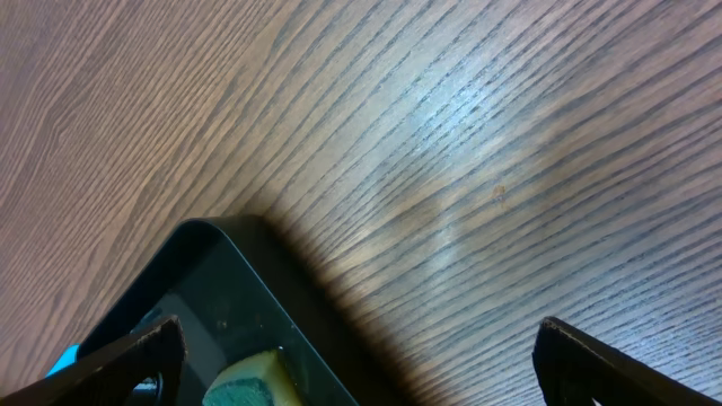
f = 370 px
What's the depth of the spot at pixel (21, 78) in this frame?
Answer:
28.4 cm
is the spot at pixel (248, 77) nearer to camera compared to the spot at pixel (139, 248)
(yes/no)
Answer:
yes
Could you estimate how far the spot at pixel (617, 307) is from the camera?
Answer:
16.6 cm
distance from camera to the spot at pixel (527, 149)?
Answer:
16.7 cm
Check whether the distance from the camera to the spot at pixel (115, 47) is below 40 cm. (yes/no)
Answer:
yes
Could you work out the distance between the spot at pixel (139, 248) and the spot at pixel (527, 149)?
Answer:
26.9 cm
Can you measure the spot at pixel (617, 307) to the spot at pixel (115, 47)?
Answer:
33.0 cm
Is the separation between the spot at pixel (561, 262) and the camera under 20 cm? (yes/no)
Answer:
yes
